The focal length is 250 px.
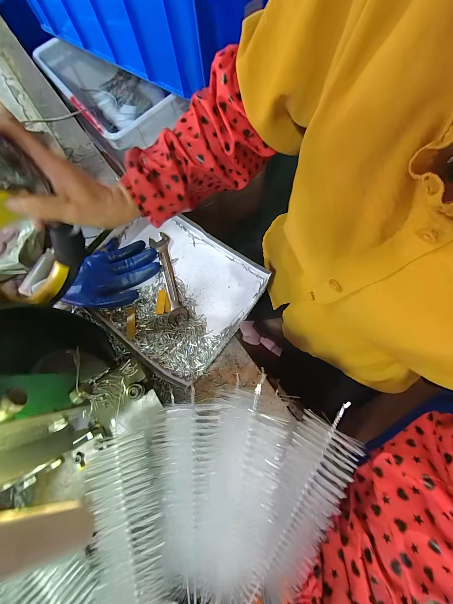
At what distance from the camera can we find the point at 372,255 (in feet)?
0.658

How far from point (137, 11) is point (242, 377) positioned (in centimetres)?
75.2

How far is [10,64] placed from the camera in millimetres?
621

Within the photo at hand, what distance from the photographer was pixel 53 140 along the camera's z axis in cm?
55.1

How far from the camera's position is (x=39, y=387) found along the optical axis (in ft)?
0.636

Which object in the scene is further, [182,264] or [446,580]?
[182,264]

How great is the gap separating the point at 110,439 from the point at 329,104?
428 millimetres

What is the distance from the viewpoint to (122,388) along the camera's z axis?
0.342 m

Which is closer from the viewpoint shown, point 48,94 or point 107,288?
point 107,288

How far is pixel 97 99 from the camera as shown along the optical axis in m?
0.806

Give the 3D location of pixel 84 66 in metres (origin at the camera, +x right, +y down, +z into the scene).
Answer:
(-0.428, -0.712, 0.748)

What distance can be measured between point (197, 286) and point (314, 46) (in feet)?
1.065

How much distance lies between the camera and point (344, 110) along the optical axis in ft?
0.624

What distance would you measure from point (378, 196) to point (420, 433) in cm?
24.8

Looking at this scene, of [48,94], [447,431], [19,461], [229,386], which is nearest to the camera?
[19,461]

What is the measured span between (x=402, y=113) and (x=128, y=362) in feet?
1.240

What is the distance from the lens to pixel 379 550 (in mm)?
225

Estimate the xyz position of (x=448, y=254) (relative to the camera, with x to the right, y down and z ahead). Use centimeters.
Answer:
(15.5, -3.3, 17.3)

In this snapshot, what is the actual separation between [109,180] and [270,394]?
526 mm

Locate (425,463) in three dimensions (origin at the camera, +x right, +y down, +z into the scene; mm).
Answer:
(183, 149, 229)

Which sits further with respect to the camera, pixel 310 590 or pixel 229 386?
pixel 229 386

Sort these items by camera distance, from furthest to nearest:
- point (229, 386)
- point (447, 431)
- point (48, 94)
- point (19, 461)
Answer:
1. point (48, 94)
2. point (229, 386)
3. point (447, 431)
4. point (19, 461)

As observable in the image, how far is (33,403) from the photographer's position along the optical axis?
7.03 inches
